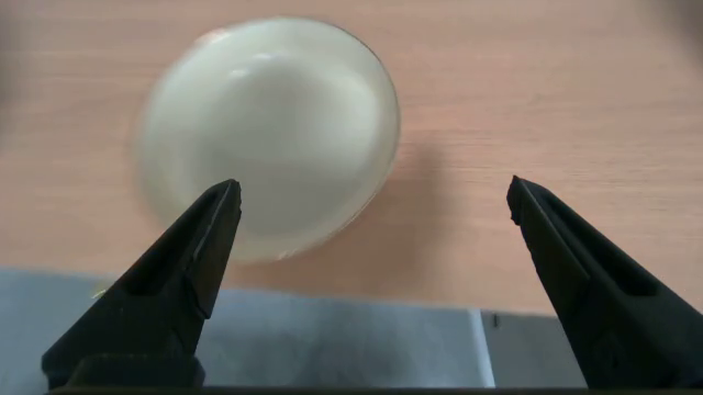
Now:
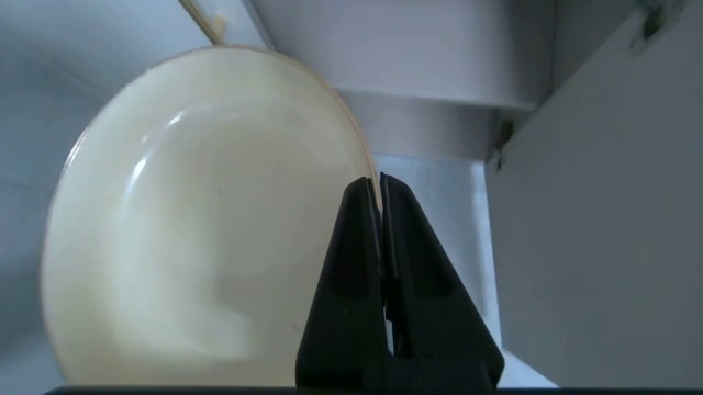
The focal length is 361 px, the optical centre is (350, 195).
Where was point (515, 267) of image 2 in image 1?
out of view
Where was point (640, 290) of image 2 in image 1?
out of view
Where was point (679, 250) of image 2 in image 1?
out of view
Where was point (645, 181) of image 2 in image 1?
out of view
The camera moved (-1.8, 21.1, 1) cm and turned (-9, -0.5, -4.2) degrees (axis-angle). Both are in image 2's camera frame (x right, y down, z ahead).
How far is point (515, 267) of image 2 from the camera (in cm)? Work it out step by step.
Same point in image 1: out of view, so can't triangulate
Estimated depth: about 61.2 cm
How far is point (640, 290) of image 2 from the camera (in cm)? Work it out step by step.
Same point in image 1: out of view, so can't triangulate
Estimated depth: about 29.8 cm
